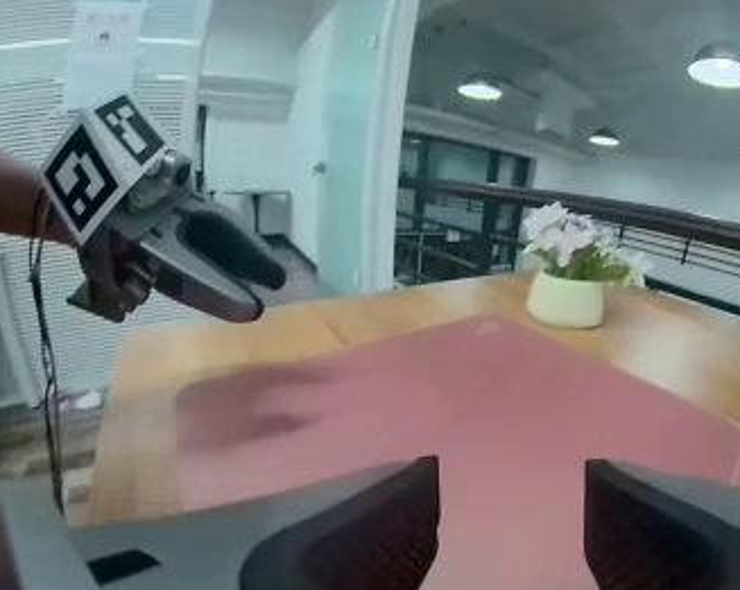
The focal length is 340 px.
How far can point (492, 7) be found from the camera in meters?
2.940

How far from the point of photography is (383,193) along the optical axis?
6.529 feet

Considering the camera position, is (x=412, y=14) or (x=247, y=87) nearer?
(x=412, y=14)

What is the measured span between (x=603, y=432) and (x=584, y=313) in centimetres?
25.8

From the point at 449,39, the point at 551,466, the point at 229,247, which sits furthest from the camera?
the point at 449,39

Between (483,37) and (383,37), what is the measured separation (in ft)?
9.807

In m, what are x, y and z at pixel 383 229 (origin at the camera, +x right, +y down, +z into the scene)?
(0.070, -0.386, 2.058)

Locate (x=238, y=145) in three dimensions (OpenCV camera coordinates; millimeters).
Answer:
(-1598, -1675, 4010)

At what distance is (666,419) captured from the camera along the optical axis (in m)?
0.240

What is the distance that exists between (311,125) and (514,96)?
288.7cm

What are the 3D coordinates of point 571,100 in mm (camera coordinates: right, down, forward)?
(2657, -2893, 3896)

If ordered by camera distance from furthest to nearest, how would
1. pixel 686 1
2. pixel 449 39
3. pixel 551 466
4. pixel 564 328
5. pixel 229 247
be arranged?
pixel 449 39, pixel 686 1, pixel 564 328, pixel 229 247, pixel 551 466

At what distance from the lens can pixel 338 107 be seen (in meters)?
2.328

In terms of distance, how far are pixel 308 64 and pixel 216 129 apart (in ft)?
4.458

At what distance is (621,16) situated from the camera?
2.180 metres

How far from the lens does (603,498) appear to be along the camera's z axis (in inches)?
2.97

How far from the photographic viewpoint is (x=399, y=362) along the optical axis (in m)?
0.391

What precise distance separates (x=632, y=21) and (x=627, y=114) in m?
2.194

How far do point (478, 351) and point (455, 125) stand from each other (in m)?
5.126

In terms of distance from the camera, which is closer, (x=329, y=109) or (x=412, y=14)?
(x=412, y=14)

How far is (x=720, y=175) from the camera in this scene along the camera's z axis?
3079mm

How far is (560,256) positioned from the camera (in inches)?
17.83

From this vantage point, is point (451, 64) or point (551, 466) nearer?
point (551, 466)
